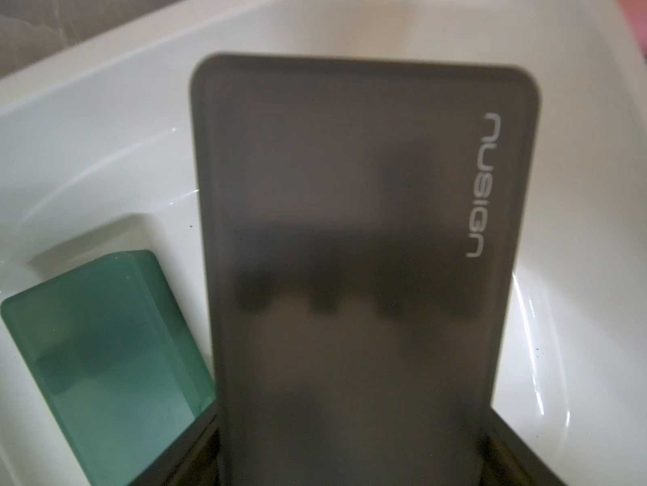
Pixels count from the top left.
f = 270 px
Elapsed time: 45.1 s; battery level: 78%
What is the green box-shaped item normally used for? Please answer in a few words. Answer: Storing small items
The black pencil case seen at (360, 252) is how far from the spot at pixel (258, 431)? Answer: around 5.4 cm
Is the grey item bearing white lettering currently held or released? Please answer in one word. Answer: Held
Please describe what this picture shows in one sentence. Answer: A gripper holds a translucent grey case marked "nusign" above a glossy white basin-like surface, on which a translucent green case rests.
Figure out the depth difference between the spot at pixel (60, 450) and the closer spot at pixel (534, 300) Answer: around 3.2 cm
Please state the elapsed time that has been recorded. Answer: The recorded elapsed time is 45.1 s.
